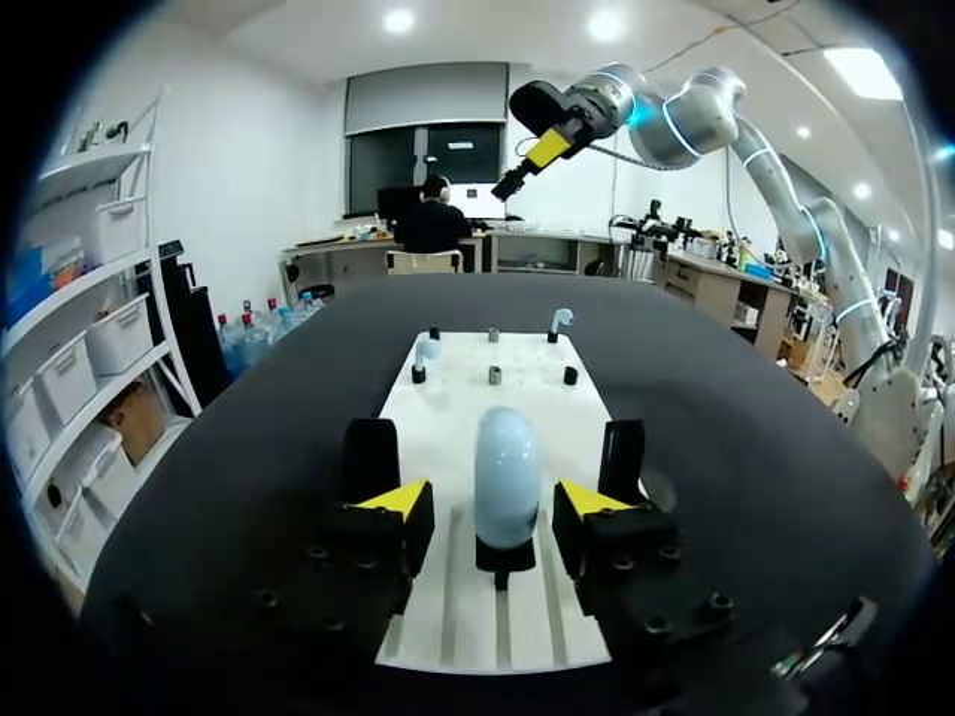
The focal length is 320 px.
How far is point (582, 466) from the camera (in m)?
0.167
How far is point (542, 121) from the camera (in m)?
0.292
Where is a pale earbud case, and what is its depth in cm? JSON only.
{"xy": [506, 475], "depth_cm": 9.6}
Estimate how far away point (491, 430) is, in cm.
10.5
